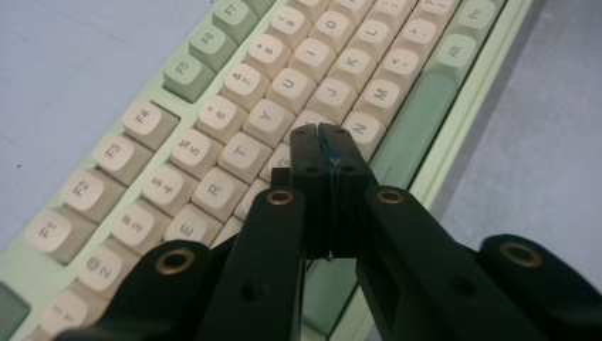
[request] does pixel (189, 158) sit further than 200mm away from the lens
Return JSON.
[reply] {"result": false}
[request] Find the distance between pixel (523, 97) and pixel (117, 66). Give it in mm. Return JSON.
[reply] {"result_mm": 238}
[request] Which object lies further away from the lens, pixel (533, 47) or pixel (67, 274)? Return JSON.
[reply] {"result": "pixel (533, 47)"}
